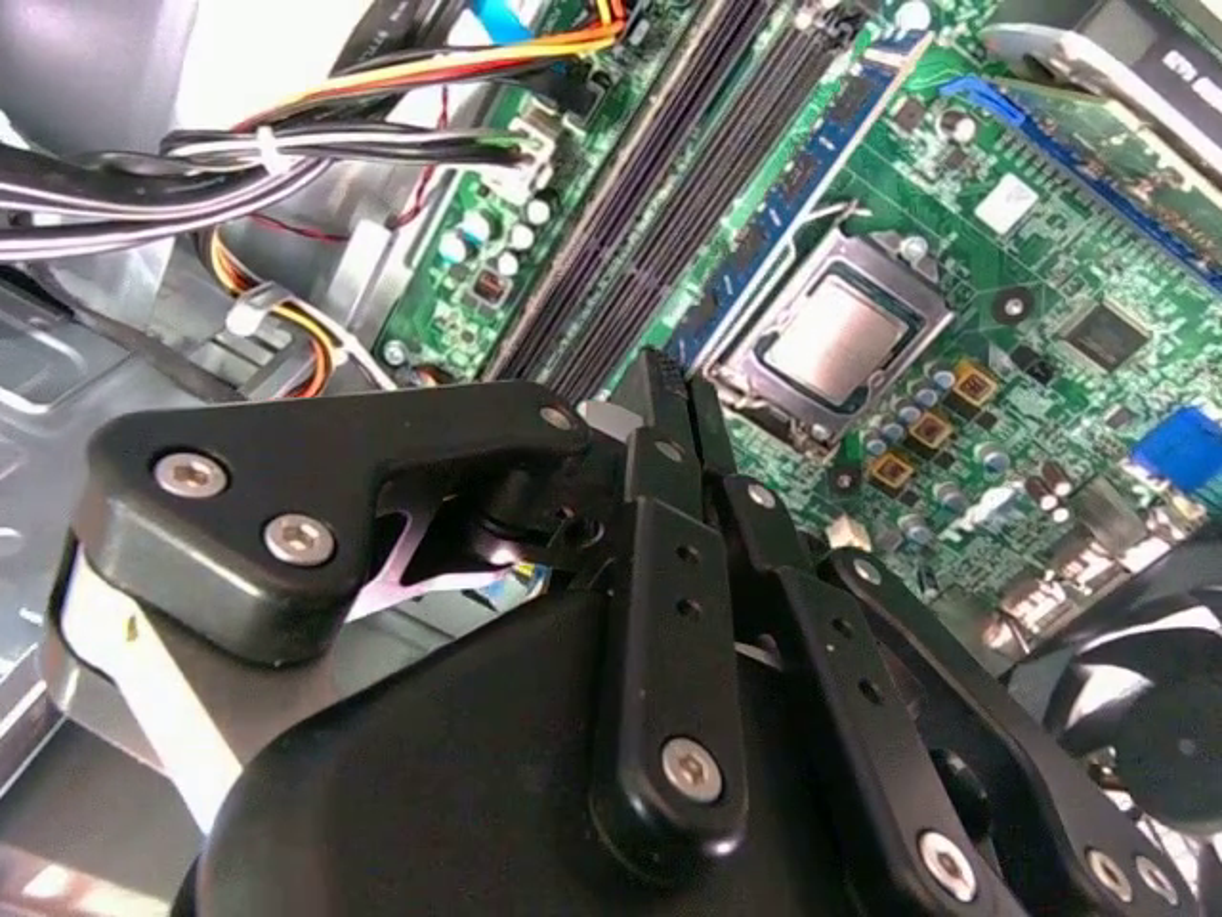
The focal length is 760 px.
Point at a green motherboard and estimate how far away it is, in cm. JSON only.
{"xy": [1041, 325], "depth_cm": 22.5}
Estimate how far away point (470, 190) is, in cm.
21.7
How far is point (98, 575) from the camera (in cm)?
7.3
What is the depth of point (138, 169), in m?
0.159
